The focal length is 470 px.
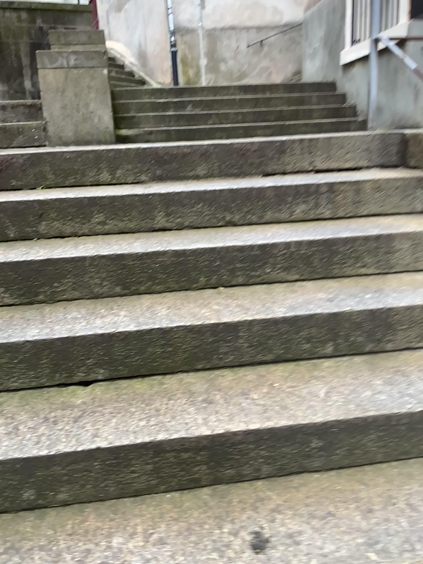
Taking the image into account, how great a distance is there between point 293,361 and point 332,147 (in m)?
1.24

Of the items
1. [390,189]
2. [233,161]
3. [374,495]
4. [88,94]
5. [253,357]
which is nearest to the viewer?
[374,495]

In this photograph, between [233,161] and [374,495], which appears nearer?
[374,495]

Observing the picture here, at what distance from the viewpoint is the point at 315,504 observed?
115cm

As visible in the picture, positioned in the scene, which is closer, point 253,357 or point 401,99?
point 253,357

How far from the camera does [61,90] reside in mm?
3422

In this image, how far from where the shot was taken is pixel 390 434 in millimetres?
1277

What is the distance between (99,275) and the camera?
170 centimetres

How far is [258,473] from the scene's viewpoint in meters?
1.25

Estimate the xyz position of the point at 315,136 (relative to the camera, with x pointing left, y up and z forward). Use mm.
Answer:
(-515, 686, 2322)

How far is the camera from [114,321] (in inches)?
58.3

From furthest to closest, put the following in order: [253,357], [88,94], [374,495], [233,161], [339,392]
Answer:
[88,94] > [233,161] > [253,357] > [339,392] > [374,495]

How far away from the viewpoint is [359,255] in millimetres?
1791

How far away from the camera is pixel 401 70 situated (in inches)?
171

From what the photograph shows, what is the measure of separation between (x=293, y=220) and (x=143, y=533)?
1324 mm

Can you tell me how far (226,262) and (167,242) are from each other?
23 centimetres

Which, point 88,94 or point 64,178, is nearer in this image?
point 64,178

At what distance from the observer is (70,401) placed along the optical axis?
1364 mm

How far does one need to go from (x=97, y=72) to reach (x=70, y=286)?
237 centimetres

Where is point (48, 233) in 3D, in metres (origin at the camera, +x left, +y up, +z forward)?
(0.66, 0.17, 1.90)

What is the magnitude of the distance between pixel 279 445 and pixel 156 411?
1.13 ft

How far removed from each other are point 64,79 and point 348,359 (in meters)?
2.94

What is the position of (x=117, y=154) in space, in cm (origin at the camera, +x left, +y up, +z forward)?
(43, 56, 218)
